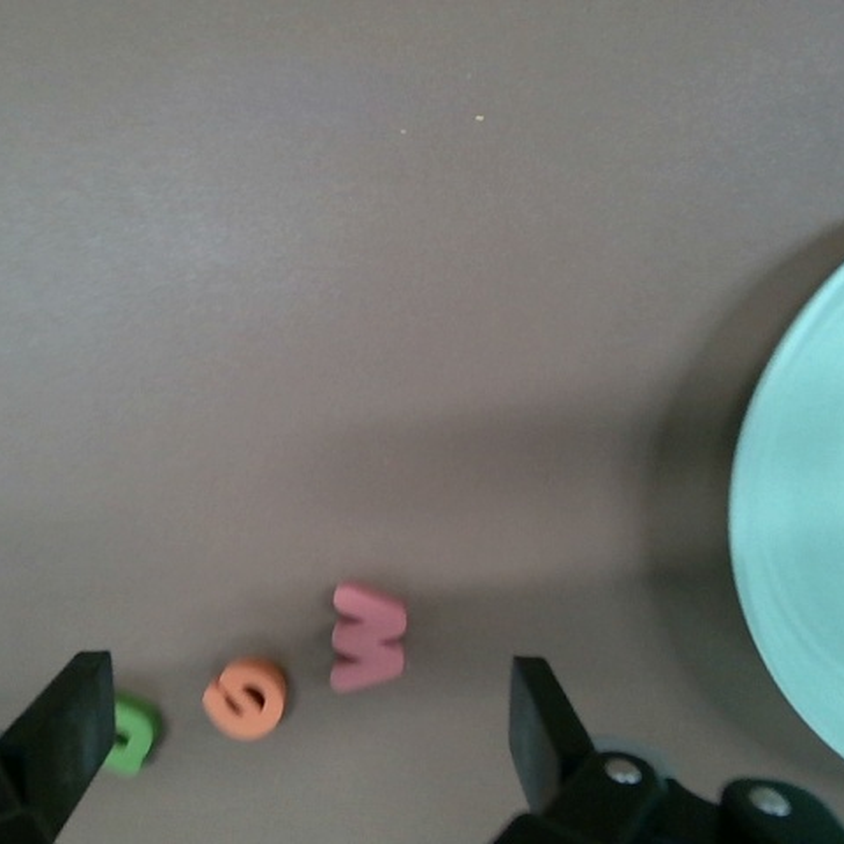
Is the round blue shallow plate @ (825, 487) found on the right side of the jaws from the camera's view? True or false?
True
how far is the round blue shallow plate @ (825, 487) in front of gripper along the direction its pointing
Around 0.052 m forward.
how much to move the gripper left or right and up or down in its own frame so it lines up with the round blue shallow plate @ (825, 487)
You'd move 0.158 m right and 0.034 m up.
